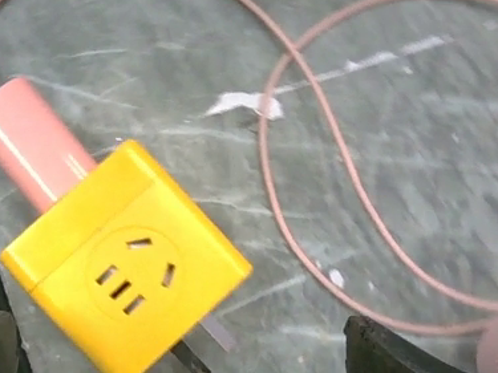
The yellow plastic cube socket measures 5.7 centimeters across.
